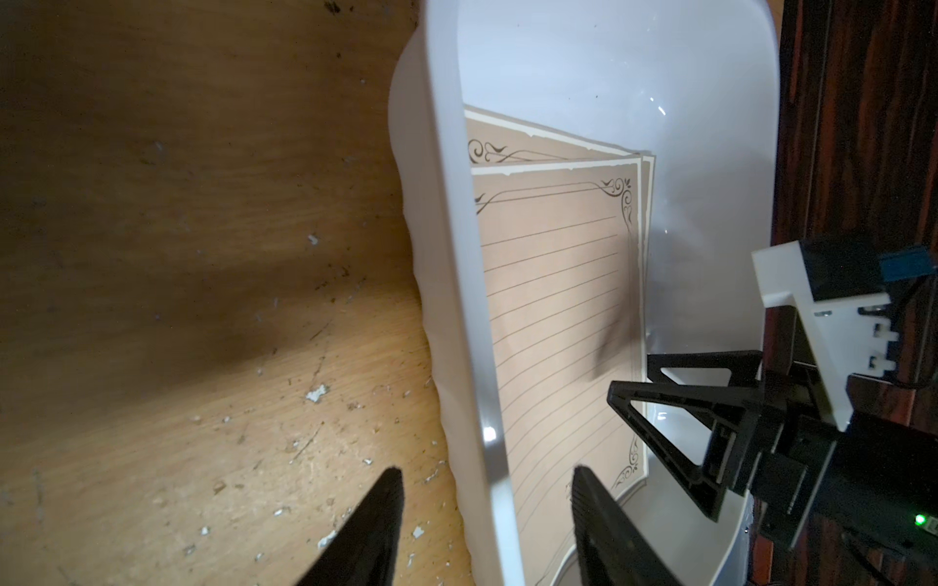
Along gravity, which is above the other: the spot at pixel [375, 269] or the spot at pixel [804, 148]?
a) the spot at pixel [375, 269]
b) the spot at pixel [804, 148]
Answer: b)
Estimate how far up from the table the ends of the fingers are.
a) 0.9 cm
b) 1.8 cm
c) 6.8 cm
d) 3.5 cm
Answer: c)
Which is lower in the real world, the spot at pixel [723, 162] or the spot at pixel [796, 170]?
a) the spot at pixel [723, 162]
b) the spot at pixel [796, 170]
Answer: b)
